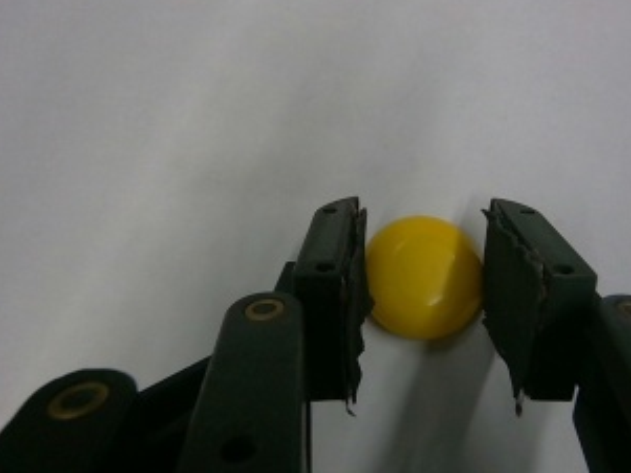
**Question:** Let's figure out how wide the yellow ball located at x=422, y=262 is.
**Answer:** It measures about 0.023 m.

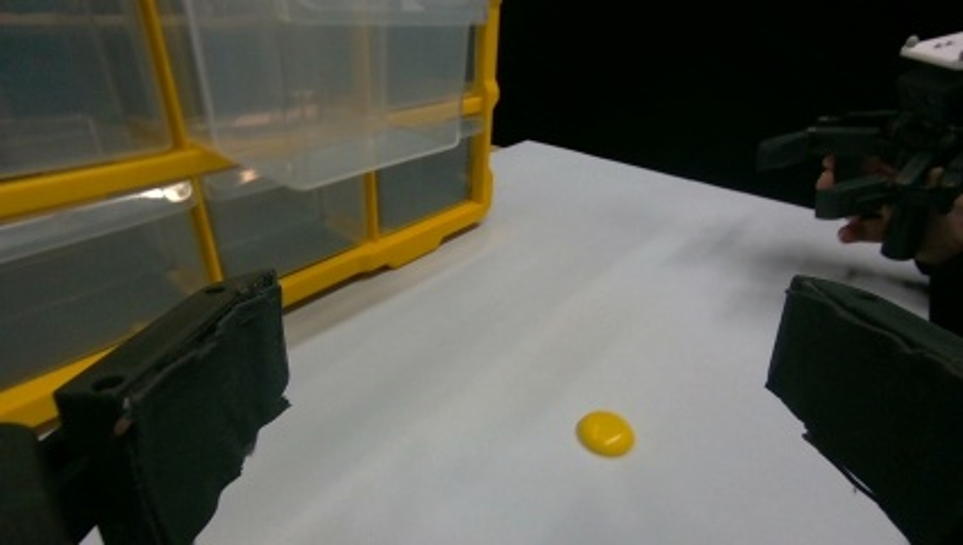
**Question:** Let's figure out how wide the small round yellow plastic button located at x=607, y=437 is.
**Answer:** It measures about 0.028 m.

